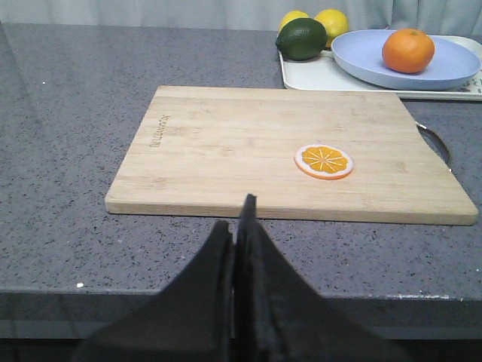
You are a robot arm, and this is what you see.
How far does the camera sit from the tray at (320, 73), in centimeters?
60.5 centimeters.

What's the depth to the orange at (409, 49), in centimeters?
55.1 centimeters.

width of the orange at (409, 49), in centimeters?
7.1 centimeters.

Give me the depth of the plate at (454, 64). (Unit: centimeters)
60.1 centimeters.

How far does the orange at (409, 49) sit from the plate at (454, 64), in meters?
0.108 meters.

